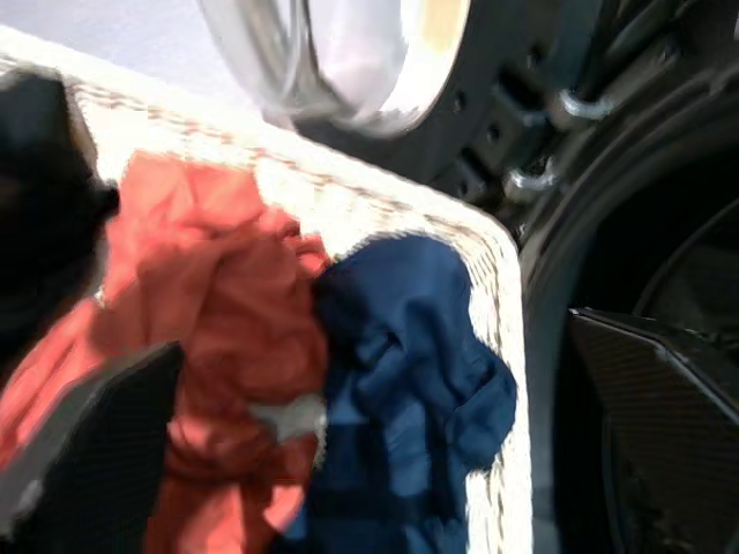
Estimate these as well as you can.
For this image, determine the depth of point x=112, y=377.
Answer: approximately 7.5 centimeters
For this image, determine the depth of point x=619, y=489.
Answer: approximately 30.4 centimeters
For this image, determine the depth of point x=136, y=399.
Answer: approximately 7.8 centimeters
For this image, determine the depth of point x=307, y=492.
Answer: approximately 26.9 centimeters
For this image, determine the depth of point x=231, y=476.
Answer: approximately 26.0 centimeters
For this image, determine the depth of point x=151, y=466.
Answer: approximately 8.2 centimeters
